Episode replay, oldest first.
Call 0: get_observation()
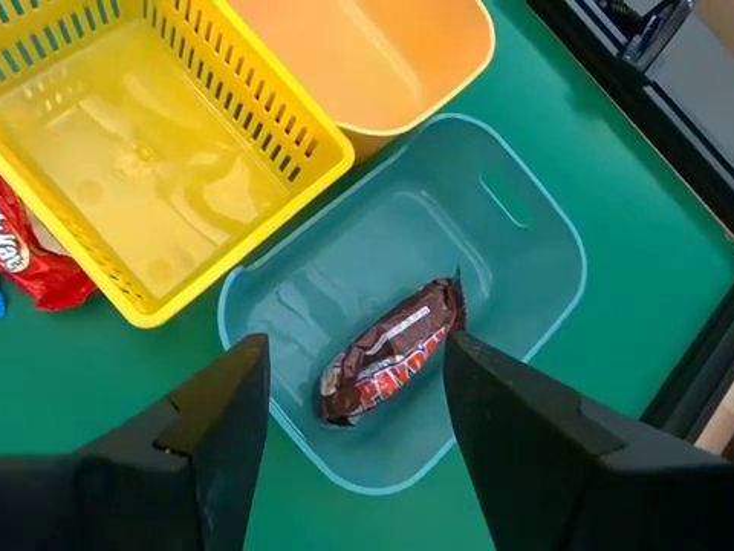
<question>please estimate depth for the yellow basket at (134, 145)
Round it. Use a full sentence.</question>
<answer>From the lens, the yellow basket at (134, 145) is about 24 cm away.</answer>
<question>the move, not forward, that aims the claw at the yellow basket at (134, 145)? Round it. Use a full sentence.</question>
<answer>Lining the jaws up with the yellow basket at (134, 145) requires a translation of 10 cm left and 3 cm up.</answer>
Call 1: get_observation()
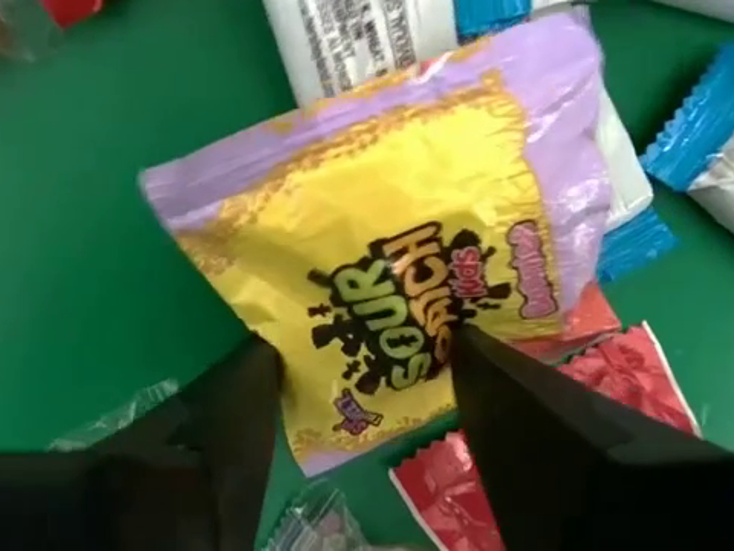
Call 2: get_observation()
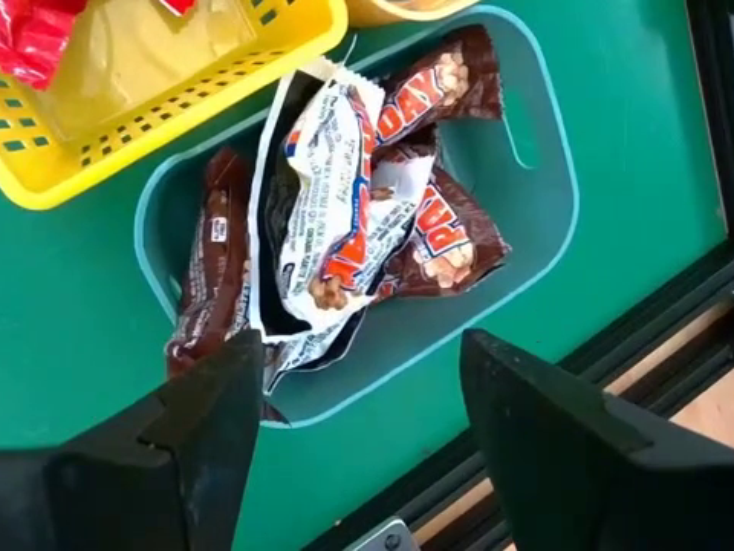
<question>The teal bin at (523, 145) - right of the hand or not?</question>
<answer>Yes</answer>
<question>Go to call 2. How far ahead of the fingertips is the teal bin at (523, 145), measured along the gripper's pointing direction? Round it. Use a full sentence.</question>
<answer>The teal bin at (523, 145) lies ahead of the gripper tips, along the gripper axis, by 11 cm.</answer>
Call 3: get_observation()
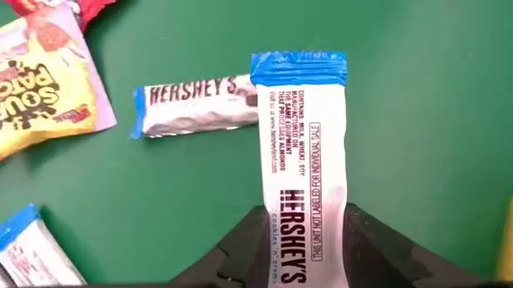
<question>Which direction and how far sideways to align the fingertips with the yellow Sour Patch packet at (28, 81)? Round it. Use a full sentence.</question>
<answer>The off-center distance of the yellow Sour Patch packet at (28, 81) from the gripper centerline is 15 cm left.</answer>
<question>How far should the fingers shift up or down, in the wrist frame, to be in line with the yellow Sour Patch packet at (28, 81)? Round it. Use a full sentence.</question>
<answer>In the eye-in-hand camera, the up/down gap between the gripper's aim and the yellow Sour Patch packet at (28, 81) is 4 cm up.</answer>
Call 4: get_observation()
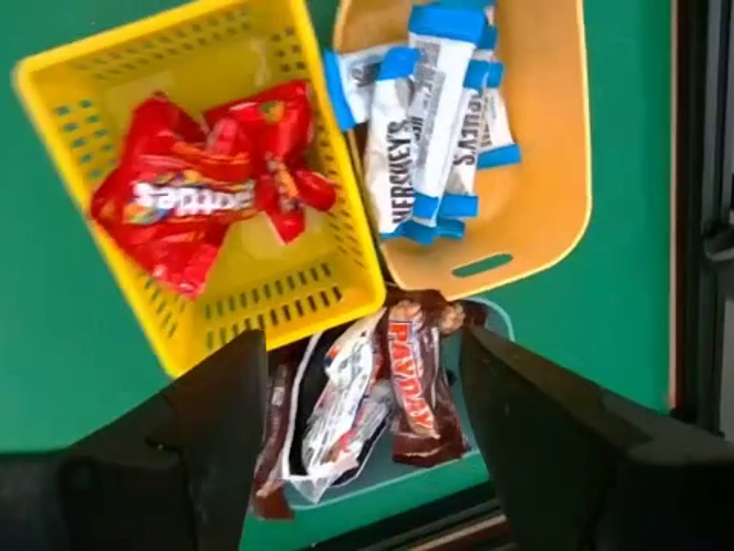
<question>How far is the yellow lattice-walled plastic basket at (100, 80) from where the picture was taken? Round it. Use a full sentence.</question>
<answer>Measured from the camera, the yellow lattice-walled plastic basket at (100, 80) is 22 cm away.</answer>
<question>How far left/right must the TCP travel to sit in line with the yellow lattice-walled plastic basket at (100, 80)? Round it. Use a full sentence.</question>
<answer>Measured left/right from the fingertips, the yellow lattice-walled plastic basket at (100, 80) sits 11 cm left.</answer>
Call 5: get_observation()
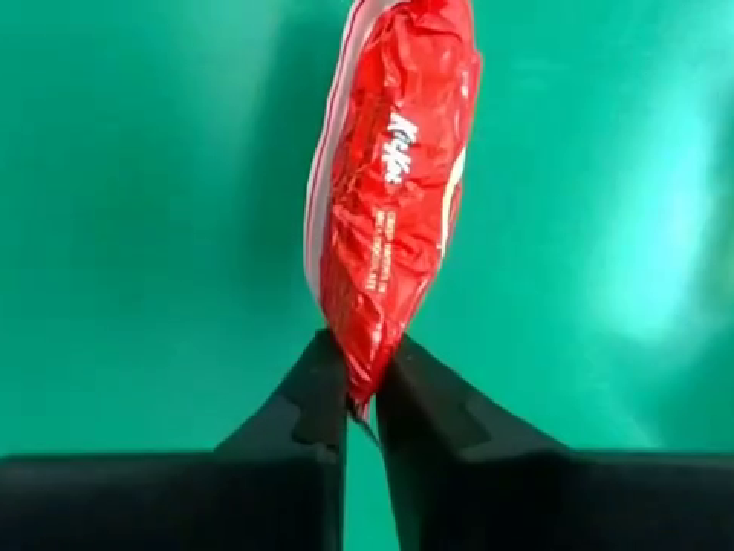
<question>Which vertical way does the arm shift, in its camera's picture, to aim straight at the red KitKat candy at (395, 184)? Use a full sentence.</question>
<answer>In image space, the end effector points at the red KitKat candy at (395, 184) after moving up.</answer>
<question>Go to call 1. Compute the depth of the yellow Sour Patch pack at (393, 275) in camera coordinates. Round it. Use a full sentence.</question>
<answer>The depth of the yellow Sour Patch pack at (393, 275) is 9 cm.</answer>
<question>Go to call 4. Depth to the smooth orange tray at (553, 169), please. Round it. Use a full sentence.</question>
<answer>The depth of the smooth orange tray at (553, 169) is 25 cm.</answer>
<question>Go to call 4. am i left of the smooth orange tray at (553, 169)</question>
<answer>Yes</answer>
